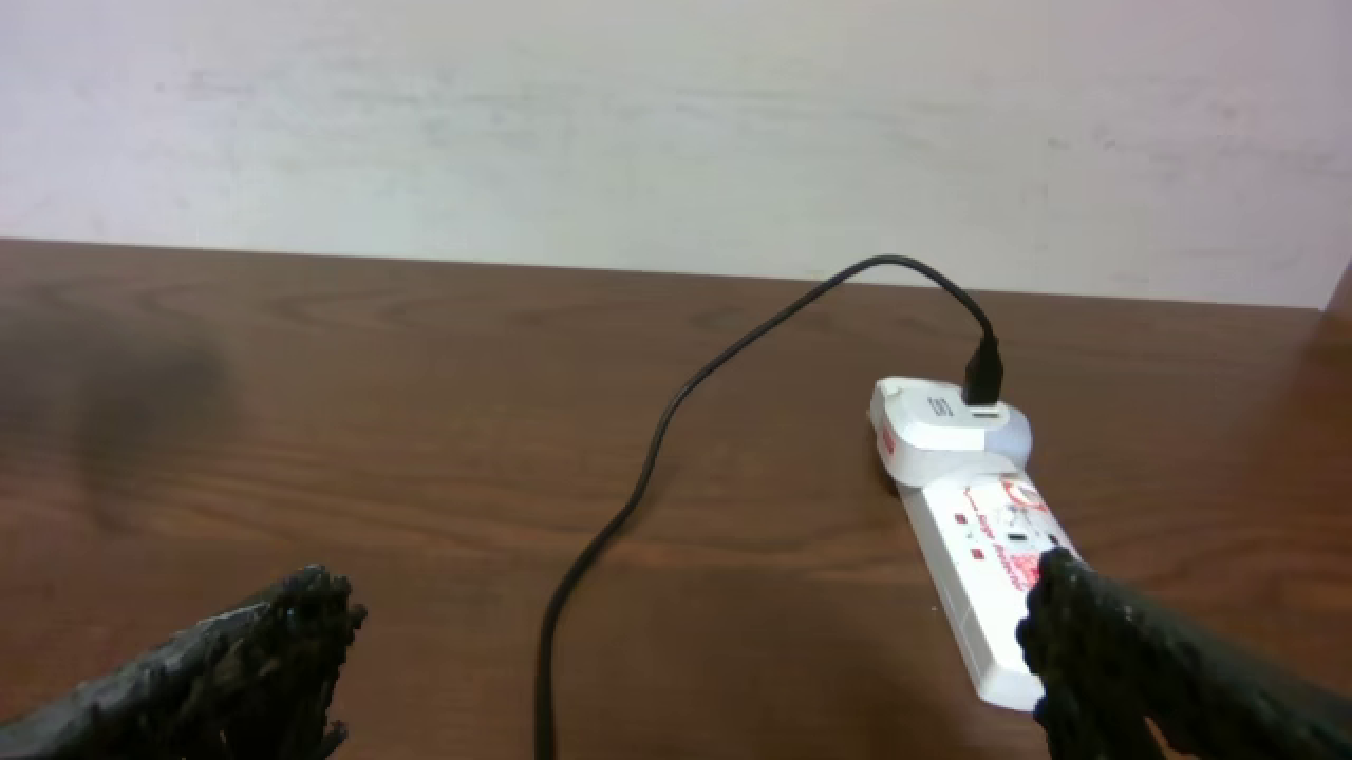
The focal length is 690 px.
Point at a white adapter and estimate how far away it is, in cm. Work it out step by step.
Location: (955, 446)
Edges: (926, 557), (1047, 507)
Span in pixels = √((1047 - 926)² + (557 - 507)²) = 131 px
Actual span ≈ 6.3 cm
Distance = focal length · actual span / span in pixels = 690 · 6.3 / 131 = 33.2 cm
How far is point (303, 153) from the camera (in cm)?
57.9
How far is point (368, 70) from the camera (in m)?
0.55
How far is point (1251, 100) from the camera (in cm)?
53.7
